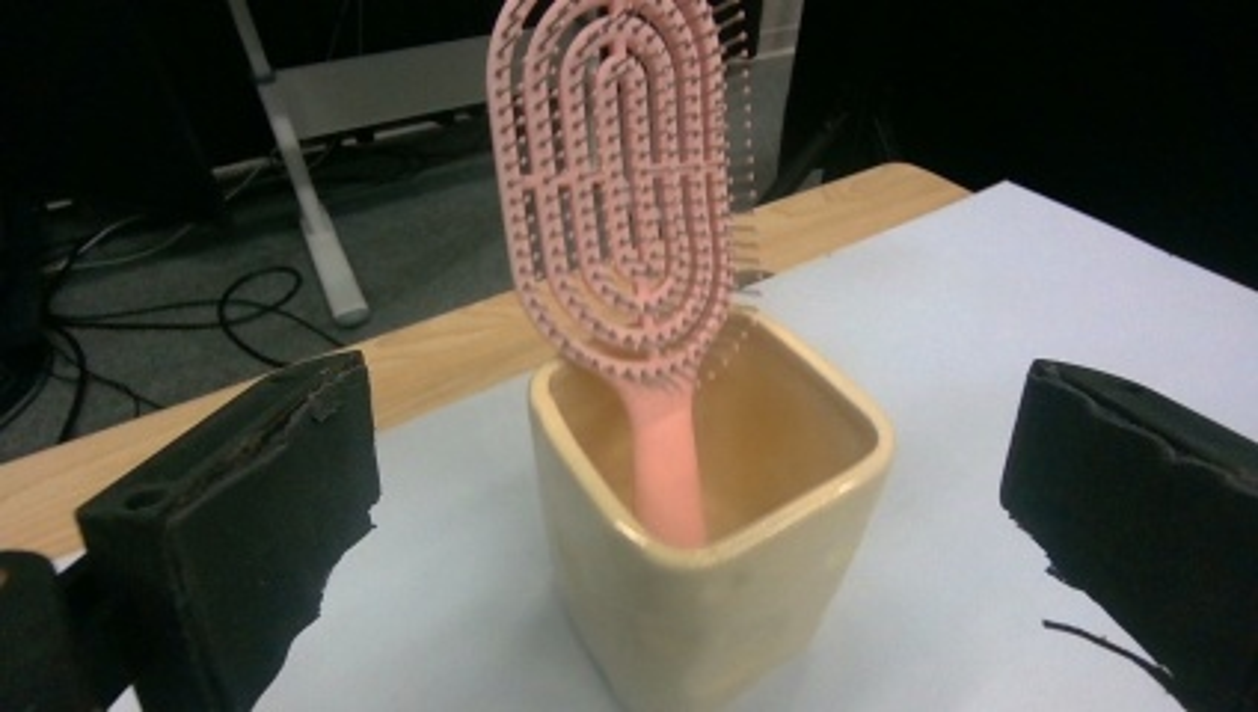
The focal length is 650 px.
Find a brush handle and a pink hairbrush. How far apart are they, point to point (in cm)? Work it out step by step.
Brush handle: at (663, 407), depth ≈ 19.3 cm
Pink hairbrush: at (603, 66), depth ≈ 17.5 cm
Difference in the image plane ≈ 9.6 cm
Depth difference = 19.3 - 17.5 = 1.8 cm
Distance = √(difference in the image plane² + depth difference²) = √(9.6² + 1.8²) = 9.8 cm
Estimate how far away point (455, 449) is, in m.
0.308
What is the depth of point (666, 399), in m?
0.193
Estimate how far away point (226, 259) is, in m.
1.513
